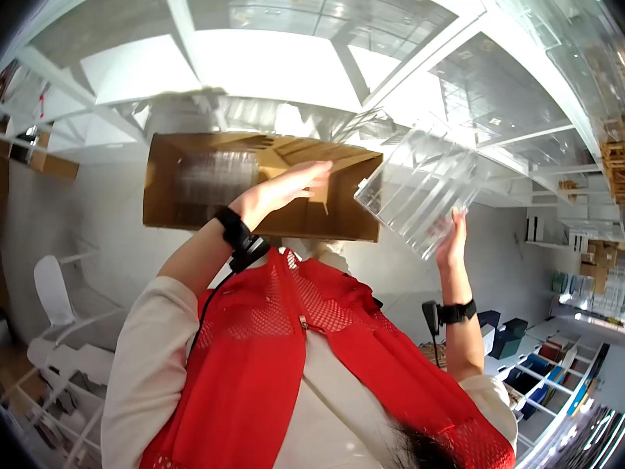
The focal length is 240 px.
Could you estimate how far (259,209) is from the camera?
0.338 m

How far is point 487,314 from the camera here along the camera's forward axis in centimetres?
152.8

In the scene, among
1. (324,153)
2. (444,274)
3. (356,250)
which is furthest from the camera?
(356,250)

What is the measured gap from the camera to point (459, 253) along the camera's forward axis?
14.58 inches

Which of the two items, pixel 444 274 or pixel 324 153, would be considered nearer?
pixel 444 274

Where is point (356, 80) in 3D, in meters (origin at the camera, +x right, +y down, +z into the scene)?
(0.112, -0.401, 0.526)

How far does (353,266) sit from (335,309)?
40.10 inches

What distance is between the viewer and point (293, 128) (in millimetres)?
873

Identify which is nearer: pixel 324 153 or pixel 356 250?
pixel 324 153

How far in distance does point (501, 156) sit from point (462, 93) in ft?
1.386

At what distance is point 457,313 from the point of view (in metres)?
0.355

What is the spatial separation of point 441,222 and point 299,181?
32.8cm

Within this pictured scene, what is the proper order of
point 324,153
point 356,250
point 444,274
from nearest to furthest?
point 444,274
point 324,153
point 356,250

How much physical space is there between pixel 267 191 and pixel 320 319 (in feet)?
0.648

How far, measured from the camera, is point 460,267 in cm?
37.2

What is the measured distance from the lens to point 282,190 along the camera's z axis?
13.75 inches

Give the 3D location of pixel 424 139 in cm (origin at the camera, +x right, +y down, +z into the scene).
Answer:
(50.4, -43.2, 94.6)

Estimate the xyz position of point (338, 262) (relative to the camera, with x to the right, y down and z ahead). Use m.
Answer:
(0.088, 0.094, 0.818)

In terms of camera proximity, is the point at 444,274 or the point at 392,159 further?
the point at 392,159

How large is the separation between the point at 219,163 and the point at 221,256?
0.788 meters

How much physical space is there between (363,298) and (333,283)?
6.5 centimetres

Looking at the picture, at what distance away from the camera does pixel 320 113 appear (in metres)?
0.855

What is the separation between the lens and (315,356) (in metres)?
0.235
